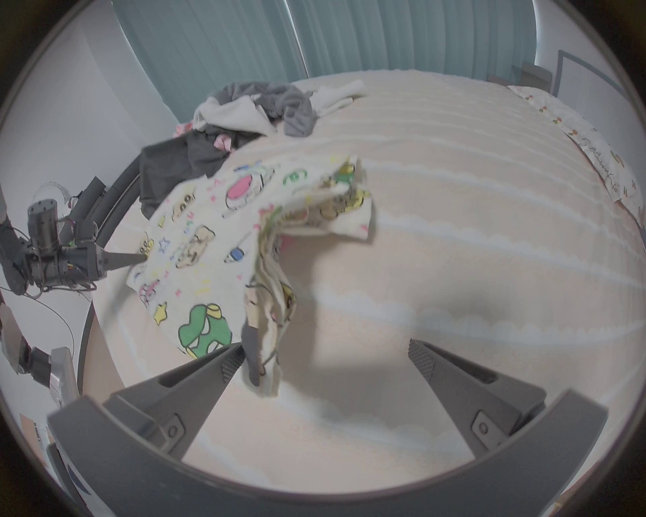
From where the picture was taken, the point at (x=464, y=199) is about 13.5 cm away.
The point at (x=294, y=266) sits 14.3 cm from the camera.
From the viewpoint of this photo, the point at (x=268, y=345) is 7.9 cm away.
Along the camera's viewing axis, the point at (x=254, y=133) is 32.9 cm out.
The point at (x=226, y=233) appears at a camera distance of 13.6 cm.
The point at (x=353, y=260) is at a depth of 13.4 cm.
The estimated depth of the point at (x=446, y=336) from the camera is 9.0 cm.
